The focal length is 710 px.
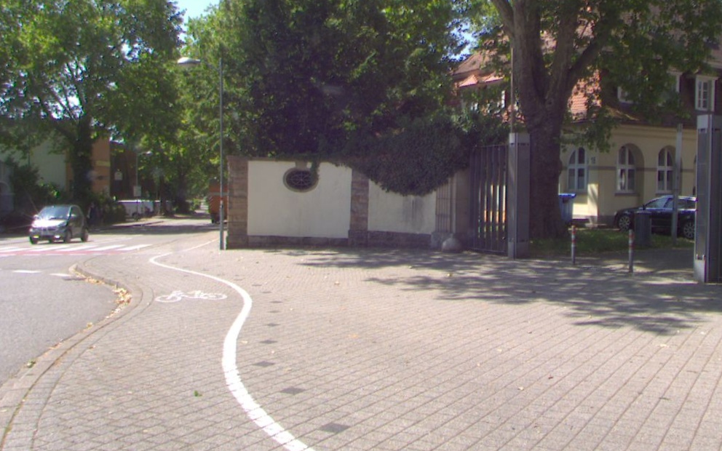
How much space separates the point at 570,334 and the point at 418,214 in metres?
12.9

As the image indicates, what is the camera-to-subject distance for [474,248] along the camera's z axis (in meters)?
19.3

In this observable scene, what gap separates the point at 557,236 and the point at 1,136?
131 feet

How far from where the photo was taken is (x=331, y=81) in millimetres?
23373

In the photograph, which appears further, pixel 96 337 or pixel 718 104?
pixel 718 104

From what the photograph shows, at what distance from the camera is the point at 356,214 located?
22018mm

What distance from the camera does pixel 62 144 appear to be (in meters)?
54.0

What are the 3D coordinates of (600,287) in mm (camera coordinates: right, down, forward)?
(4228, 1054, 12390)

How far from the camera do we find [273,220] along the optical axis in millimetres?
22702

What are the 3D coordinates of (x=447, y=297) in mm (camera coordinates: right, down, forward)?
(1342, 1074, 11044)

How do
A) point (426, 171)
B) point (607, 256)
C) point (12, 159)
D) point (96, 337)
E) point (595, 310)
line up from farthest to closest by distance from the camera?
1. point (12, 159)
2. point (426, 171)
3. point (607, 256)
4. point (595, 310)
5. point (96, 337)

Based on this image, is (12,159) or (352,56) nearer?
(352,56)

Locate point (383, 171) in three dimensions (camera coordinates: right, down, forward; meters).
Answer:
(0.69, -1.57, 21.47)

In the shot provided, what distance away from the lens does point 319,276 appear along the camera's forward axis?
14.2 m

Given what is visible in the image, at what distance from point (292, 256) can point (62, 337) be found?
419 inches

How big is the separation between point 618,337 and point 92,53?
46.1 meters

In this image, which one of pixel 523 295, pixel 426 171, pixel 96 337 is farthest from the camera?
pixel 426 171

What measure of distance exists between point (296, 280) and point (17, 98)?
37747 millimetres

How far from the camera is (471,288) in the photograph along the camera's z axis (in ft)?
40.0

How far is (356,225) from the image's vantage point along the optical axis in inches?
866

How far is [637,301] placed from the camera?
1075 centimetres

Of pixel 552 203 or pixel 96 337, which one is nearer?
pixel 96 337

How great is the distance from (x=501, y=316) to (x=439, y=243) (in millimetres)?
10628
